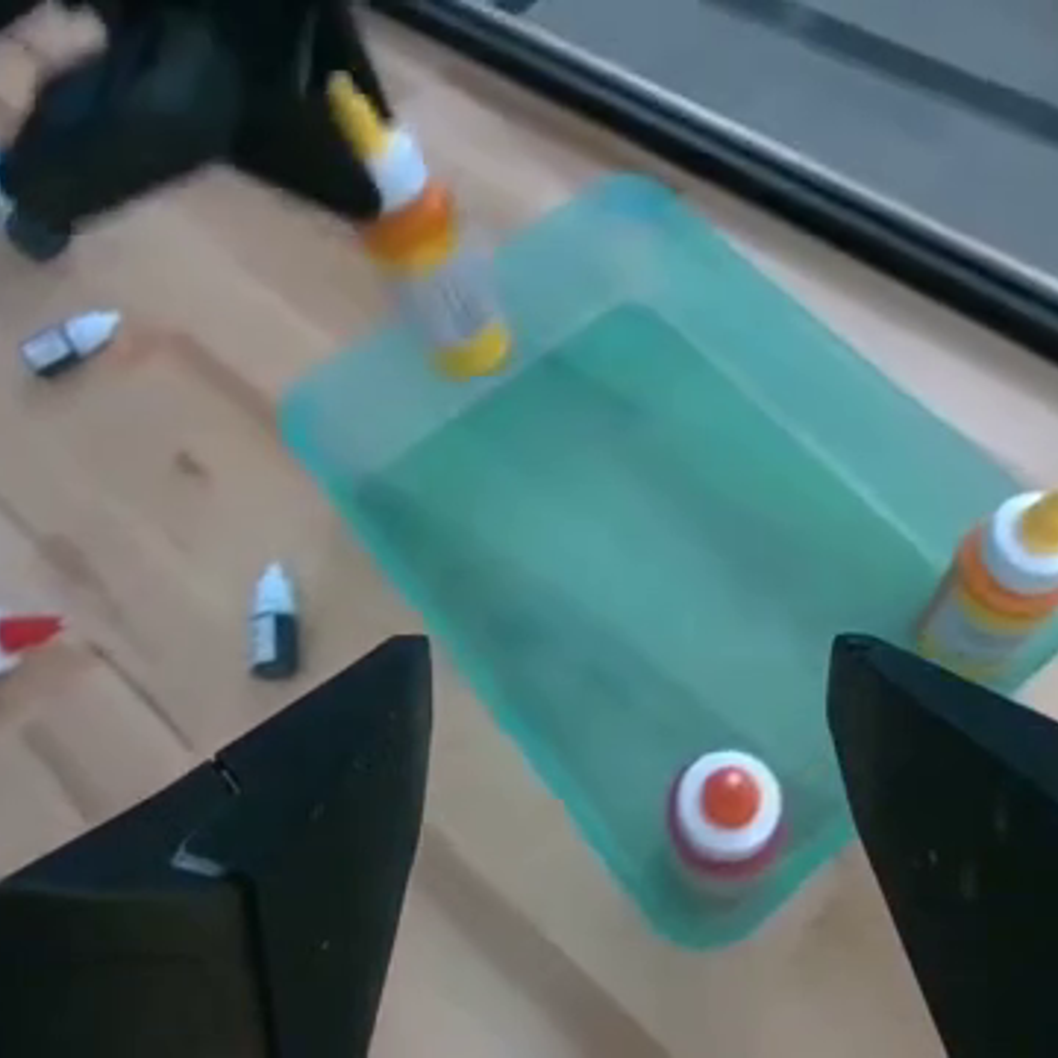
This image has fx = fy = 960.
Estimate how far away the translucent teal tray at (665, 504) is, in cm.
41.6
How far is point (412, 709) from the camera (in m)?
0.09
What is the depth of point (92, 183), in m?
0.21
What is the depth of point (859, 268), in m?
0.46
